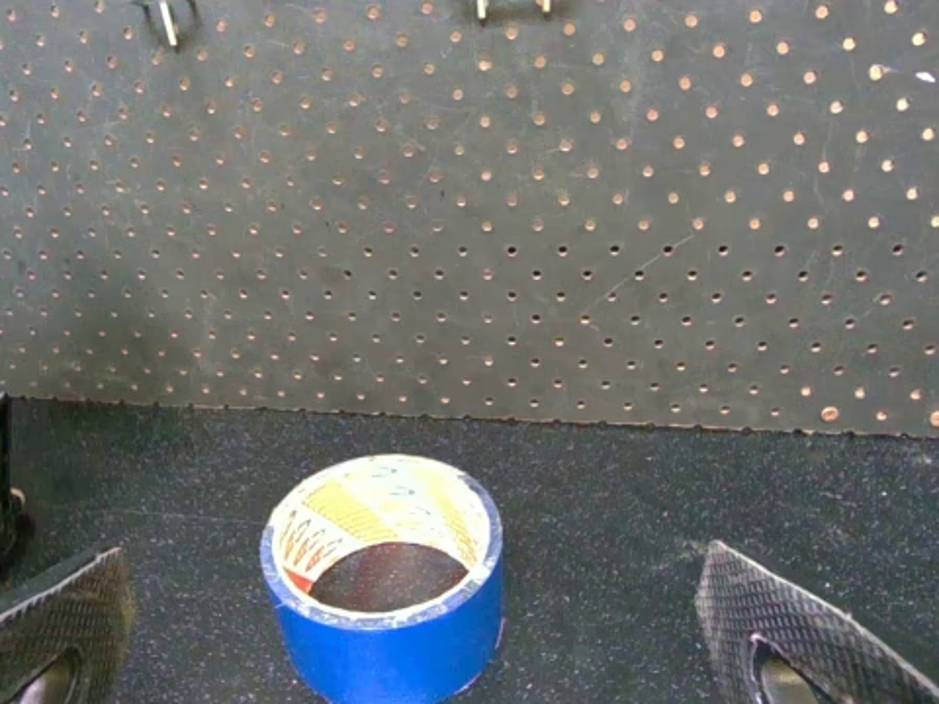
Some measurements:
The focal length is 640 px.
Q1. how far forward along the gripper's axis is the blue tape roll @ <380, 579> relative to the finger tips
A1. Ignoring sideways offset, the blue tape roll @ <380, 579> is ahead of the fingertips along the gripper's pointing direction by 13.1 cm.

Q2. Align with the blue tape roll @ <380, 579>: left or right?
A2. Aligning the TCP with the blue tape roll @ <380, 579> requires a shift to the left.

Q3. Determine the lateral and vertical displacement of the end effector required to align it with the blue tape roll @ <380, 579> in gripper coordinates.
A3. The alignment correction needed for the blue tape roll @ <380, 579> in the gripper's own frame is 1.8 cm to the left and 14.8 cm down.

